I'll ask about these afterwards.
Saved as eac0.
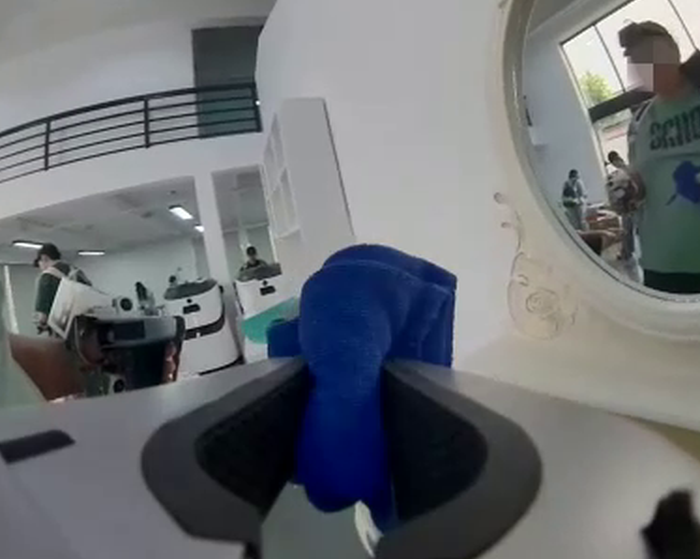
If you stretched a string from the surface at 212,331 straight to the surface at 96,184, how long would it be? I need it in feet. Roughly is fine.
8 ft
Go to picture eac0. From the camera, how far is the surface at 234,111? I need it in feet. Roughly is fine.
10 ft
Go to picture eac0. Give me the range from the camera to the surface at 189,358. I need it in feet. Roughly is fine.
8 ft
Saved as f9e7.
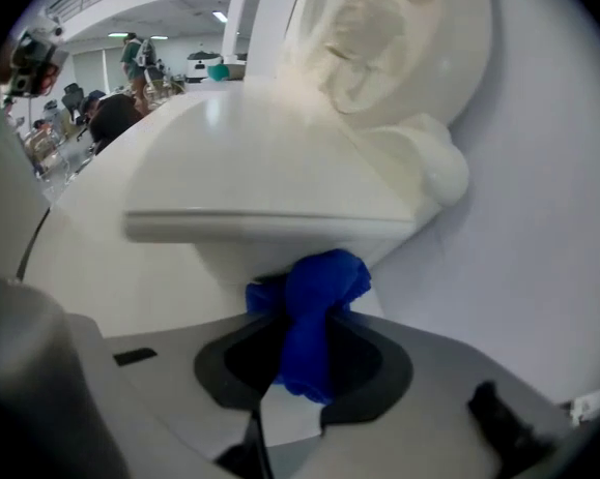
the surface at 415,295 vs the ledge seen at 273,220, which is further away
the surface at 415,295
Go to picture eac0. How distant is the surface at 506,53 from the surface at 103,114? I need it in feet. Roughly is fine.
15 ft
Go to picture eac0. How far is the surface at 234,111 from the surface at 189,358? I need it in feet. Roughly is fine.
10 ft
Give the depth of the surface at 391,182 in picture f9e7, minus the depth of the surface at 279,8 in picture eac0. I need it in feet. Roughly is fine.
-5 ft
